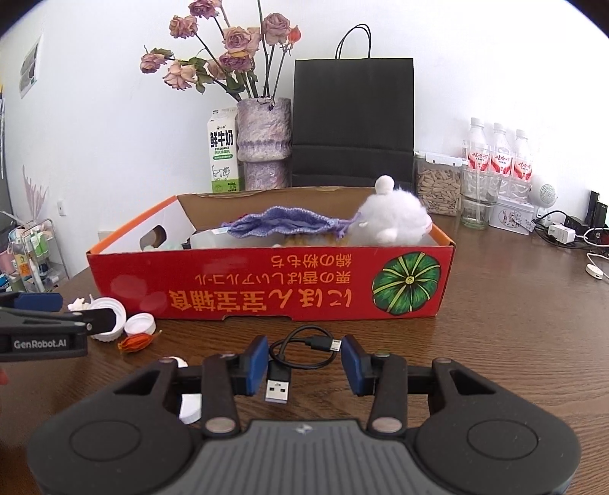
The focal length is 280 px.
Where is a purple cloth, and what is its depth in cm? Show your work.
Pixel: (278, 219)
Edge pixels: (288, 208), (288, 234)
Size in pixels = 234 - 208 = 26 px
True size ~ 2.0 cm
Depth = focal length * true size / size in pixels = 280 * 2.0 / 26 = 21.5 cm
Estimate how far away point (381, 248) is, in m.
0.201
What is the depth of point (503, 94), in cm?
43.9
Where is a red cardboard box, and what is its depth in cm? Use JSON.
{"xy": [301, 282], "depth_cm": 21.7}
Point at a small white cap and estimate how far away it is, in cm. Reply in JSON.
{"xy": [140, 323], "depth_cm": 21.9}
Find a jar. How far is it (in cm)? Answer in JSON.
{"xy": [438, 172], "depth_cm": 49.8}
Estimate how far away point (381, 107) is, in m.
0.472
